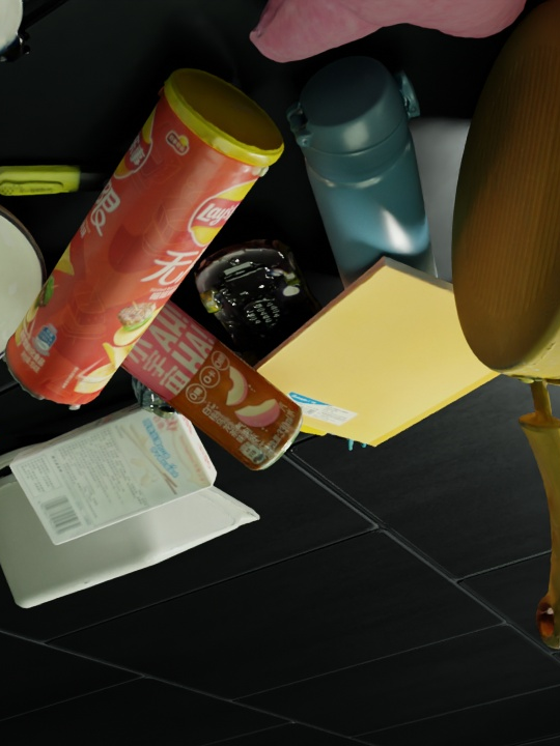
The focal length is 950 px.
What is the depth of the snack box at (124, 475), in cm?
80.3
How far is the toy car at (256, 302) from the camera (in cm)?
66.9
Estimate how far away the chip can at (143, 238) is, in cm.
56.0
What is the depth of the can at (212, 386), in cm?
66.7
